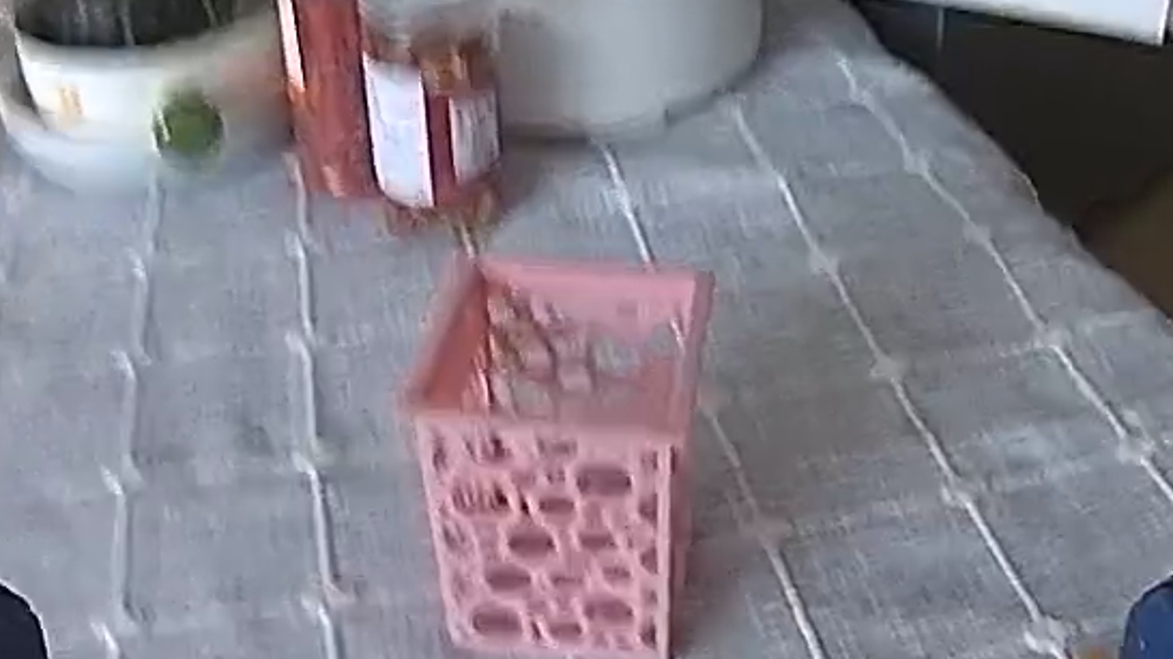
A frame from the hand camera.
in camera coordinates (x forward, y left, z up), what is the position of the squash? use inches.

[23.6, 8.6, 3.7]

